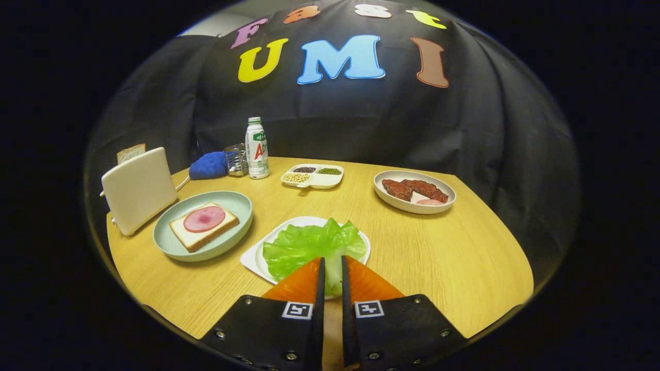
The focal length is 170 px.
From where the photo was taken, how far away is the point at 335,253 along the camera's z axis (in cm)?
15.3

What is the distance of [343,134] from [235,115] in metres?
0.668

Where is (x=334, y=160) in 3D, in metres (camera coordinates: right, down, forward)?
(-0.007, -0.151, 0.690)

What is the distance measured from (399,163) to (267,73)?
2.811ft

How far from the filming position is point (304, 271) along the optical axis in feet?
0.368

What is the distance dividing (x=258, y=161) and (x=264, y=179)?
2.69 inches

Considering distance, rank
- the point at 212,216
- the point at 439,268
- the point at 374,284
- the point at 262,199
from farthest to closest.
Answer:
the point at 262,199, the point at 212,216, the point at 439,268, the point at 374,284

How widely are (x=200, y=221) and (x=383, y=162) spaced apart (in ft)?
2.079

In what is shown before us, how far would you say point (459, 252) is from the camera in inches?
7.91

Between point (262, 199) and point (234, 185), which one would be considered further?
point (234, 185)

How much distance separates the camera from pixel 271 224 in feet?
0.920

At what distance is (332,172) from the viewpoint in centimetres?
49.2

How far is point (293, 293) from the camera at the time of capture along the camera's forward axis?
81mm

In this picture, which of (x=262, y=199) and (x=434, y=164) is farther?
(x=434, y=164)

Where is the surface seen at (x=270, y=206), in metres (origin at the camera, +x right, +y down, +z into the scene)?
(-0.140, 0.035, 0.340)

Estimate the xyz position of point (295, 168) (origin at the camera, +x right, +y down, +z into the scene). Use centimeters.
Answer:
(-13.1, -8.7, 53.0)

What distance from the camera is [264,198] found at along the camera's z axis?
37.2 centimetres

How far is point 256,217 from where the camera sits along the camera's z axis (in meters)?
0.301

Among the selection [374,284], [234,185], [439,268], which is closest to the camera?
[374,284]

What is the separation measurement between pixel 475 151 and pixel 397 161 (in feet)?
1.206

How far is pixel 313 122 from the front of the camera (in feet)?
2.159

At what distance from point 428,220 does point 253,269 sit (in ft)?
1.022

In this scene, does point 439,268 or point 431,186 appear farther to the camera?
point 431,186
